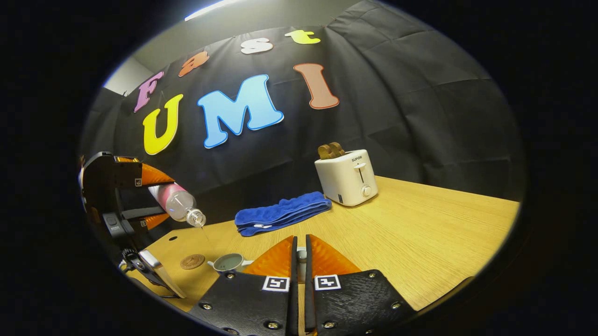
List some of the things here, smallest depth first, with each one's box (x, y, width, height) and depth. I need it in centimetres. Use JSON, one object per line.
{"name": "white toaster", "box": [314, 149, 64, 57], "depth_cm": 39.4}
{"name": "blue towel", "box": [235, 191, 97, 46], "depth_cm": 44.2}
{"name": "blue letter M", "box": [197, 74, 87, 74], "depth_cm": 59.7}
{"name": "brown letter I", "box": [293, 63, 47, 46], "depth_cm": 65.4}

